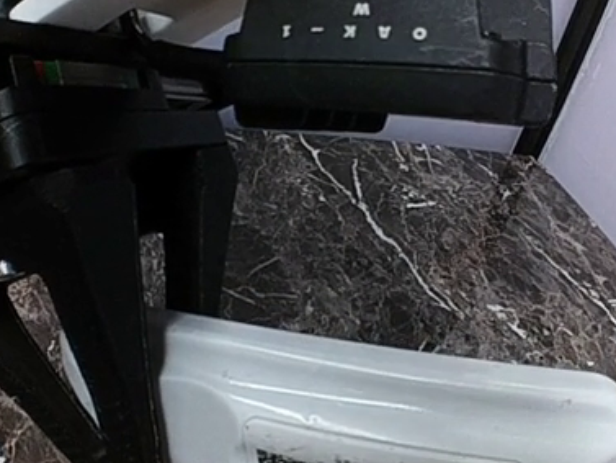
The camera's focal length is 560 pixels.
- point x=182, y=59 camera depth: 12.2 cm.
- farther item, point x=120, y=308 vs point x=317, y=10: Point x=120, y=308.
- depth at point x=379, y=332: 41.1 cm.
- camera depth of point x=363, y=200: 55.0 cm.
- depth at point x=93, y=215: 9.5 cm.
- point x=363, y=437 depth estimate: 10.2 cm.
